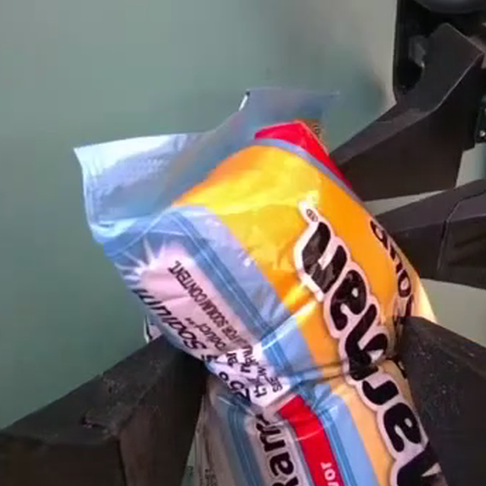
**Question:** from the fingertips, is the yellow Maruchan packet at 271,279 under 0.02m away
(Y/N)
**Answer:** N

